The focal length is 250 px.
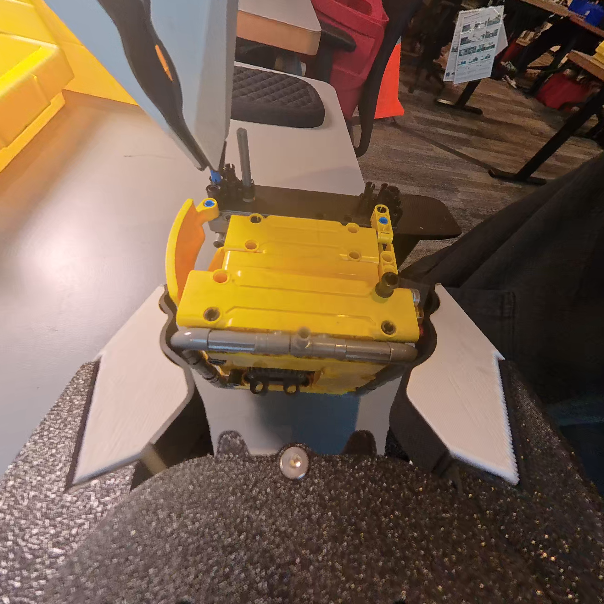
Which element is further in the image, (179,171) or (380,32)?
(380,32)

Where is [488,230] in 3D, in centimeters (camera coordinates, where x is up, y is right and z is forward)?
(7.1, 18.4, 25.0)

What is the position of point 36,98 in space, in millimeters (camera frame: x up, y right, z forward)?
(188, -246, 234)

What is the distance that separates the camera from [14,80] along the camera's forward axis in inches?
8.47

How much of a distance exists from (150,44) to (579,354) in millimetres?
261

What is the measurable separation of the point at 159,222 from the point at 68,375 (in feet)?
0.47

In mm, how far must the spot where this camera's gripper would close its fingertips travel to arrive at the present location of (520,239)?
188

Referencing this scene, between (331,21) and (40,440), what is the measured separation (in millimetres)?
1020

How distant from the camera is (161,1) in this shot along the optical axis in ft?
0.23

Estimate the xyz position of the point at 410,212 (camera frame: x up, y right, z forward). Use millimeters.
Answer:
(152, 183, 430)

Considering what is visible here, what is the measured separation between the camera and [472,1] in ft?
7.54

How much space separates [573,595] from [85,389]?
0.11 m

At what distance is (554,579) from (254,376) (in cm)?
10.3

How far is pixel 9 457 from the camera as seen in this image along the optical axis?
136 mm

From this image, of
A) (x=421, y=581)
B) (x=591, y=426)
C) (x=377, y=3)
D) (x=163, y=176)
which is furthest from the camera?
(x=377, y=3)

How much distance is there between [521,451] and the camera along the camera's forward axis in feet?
0.19

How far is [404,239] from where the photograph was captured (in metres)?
0.41

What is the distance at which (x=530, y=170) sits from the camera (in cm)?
200.1

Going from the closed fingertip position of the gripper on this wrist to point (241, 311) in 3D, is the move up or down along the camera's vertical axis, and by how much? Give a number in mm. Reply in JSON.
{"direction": "down", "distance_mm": 18}

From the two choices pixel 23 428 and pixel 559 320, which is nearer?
pixel 23 428

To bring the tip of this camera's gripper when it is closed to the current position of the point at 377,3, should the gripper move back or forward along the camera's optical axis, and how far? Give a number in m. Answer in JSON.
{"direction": "forward", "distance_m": 0.524}

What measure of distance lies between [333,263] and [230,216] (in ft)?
0.20

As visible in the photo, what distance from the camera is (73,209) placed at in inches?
8.85

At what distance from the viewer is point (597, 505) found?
0.163 ft

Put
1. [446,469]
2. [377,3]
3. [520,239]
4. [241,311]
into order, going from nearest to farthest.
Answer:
[446,469], [241,311], [520,239], [377,3]

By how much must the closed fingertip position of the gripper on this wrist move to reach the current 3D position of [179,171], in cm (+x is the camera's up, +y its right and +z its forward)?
(12.8, -13.5, 12.5)

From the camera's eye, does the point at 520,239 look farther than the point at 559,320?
Yes
